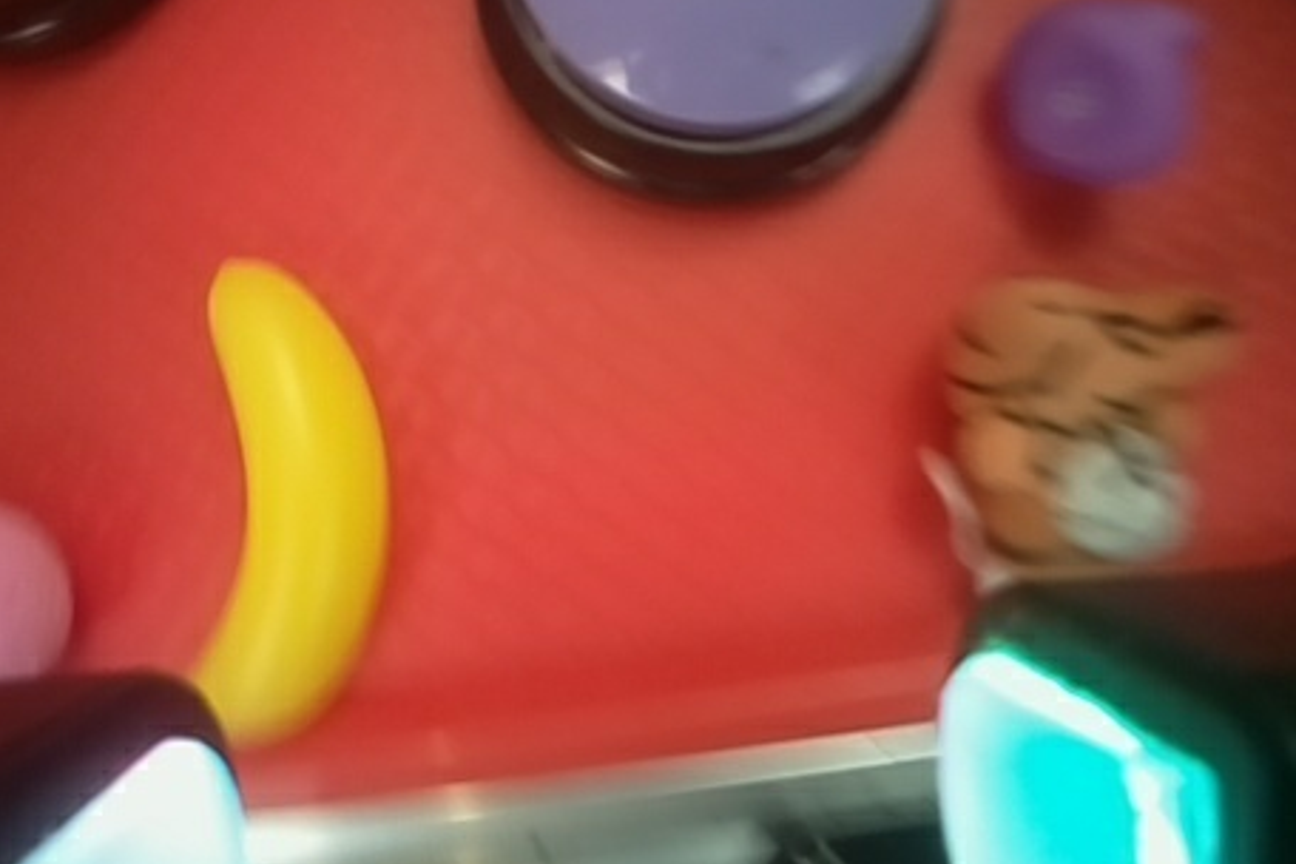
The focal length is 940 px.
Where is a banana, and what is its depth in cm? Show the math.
Pixel: (285, 646)
Endpoints: (286, 733), (303, 287)
Size in pixels = sqrt((303 - 286)^2 + (733 - 287)^2) = 446 px
Actual size ≈ 8.2 cm
Distance from the camera = focal length * actual size / size in pixels = 940 * 8.2 / 446 = 17.3 cm
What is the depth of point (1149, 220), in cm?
17.9
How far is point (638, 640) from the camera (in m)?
0.184
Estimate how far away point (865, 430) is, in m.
0.182
